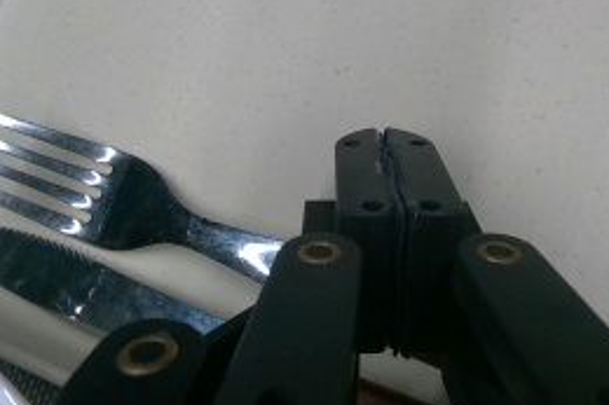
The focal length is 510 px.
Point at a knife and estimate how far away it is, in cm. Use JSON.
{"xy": [92, 296], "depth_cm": 11.4}
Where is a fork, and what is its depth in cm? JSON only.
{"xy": [120, 195], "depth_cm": 12.0}
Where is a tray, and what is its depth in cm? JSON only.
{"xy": [607, 55], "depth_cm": 10.4}
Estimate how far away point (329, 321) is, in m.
0.062
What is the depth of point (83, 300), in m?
0.114
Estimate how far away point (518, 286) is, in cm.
6.7
